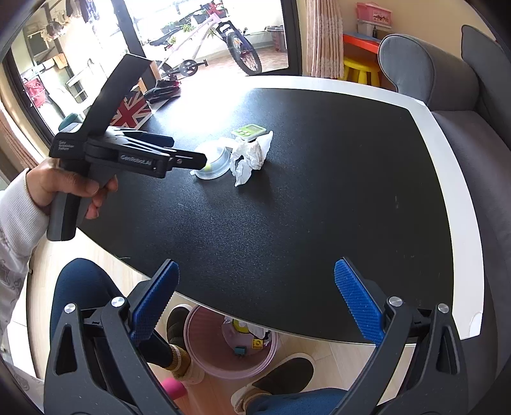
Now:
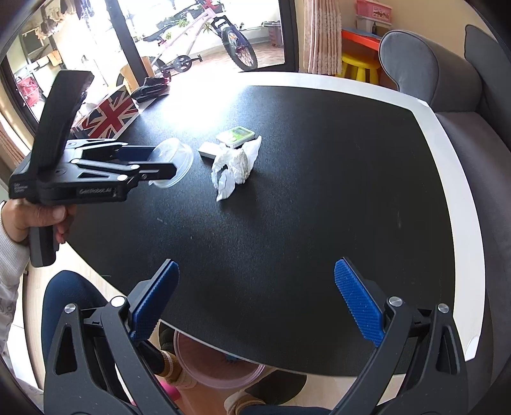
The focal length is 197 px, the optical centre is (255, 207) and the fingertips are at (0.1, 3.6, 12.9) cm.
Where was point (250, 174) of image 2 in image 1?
[263, 164]
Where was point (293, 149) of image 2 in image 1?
[302, 143]
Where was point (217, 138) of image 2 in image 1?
[233, 133]
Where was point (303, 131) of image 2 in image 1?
[309, 128]
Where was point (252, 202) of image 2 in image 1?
[266, 187]
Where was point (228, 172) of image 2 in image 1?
[245, 161]
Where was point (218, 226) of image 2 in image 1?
[237, 207]
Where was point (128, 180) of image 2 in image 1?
[169, 157]
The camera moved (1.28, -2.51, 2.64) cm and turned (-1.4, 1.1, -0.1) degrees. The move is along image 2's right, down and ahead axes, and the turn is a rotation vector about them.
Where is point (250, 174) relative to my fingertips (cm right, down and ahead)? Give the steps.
Same point in image 1: (263, 164)
Lens distortion: small
Corrected for the turn = (263, 164) rotated by (1.4, -1.1, 0.1) degrees = (259, 159)
Disparity in y = 159 - 174 = -15 px
Pixels from centre = 159 - 207 = -48 px
Depth = (focal length · move down - pixels from centre · move ahead) / disparity = (197 · (-2.51) - (-48) · 2.64) / (-15) = (-494.47 - (-126.72)) / (-15) = -367.75 / (-15) = 24.5 cm
Right of the camera = (x - centre x) · depth / focal length = (250 - 255) · 24.5 / 197 = -0.6 cm
Down from the camera = (y - centre y) · depth / focal length = (174 - 207) · 24.5 / 197 = -4.1 cm
Offset = (right, down, depth) - fingertips = (-0.6, -4.1, 24.5) - (0.1, 3.6, 12.9) = (-0.7, -7.7, 11.6) cm
Between the fingers? no
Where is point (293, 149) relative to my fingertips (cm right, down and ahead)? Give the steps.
Same point in image 1: (302, 143)
Lens distortion: too large to triangulate
Depth by eye ≈ 25.1 cm
Right of the camera ≈ 5.2 cm
Down from the camera ≈ -7.7 cm
Offset = (right, down, depth) - fingertips = (5.2, -7.7, 25.1) - (0.1, 3.6, 12.9) = (5.1, -11.3, 12.2) cm
Between the fingers? no
